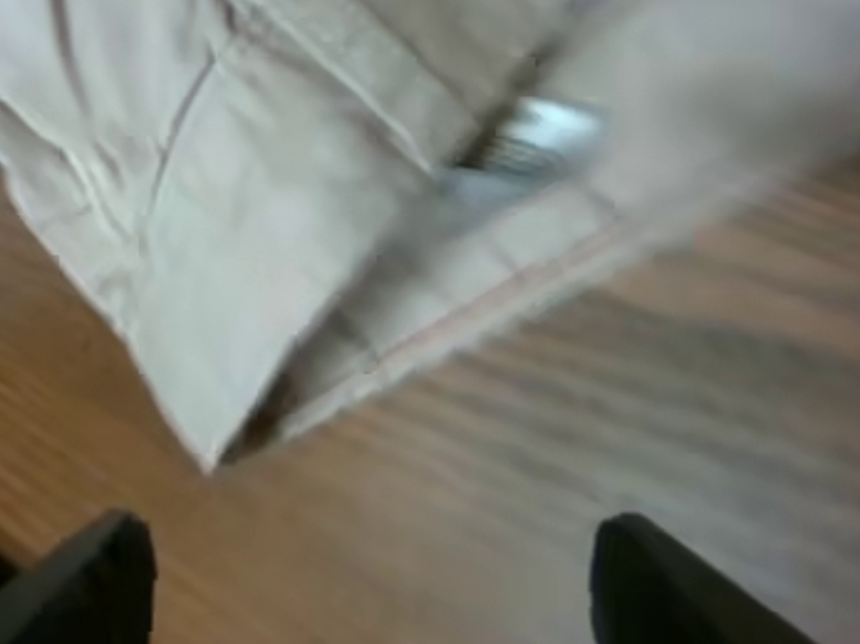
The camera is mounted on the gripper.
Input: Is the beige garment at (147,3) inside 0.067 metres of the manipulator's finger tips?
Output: no
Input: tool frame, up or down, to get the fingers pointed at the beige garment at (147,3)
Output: up
